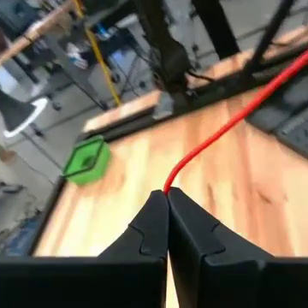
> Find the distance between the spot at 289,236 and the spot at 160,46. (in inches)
16.3
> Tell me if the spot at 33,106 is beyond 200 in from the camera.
no
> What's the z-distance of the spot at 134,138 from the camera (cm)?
75.6
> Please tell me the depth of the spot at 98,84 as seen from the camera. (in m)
3.276
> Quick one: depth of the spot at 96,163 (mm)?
700
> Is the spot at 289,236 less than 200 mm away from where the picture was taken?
no
